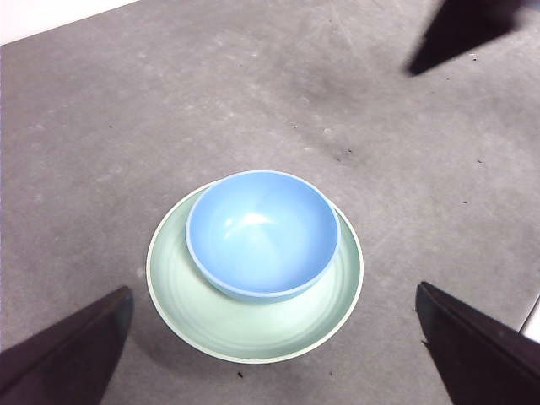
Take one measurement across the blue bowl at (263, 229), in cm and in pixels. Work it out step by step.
Actual span ≈ 13.2 cm
Edges: (211, 282), (313, 187)
Apparent span = √((313 − 211)² + (282 − 187)²) = 139 px
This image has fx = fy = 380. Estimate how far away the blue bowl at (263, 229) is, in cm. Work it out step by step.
Depth = focal length × actual span / apparent span = 380 × 13.2 / 139 = 36.1 cm
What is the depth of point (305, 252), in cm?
37.6
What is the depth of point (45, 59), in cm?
58.4
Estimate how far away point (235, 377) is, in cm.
31.9
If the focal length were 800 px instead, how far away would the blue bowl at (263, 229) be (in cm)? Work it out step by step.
Depth = focal length × actual span / apparent span = 800 × 13.2 / 139 = 76.0 cm
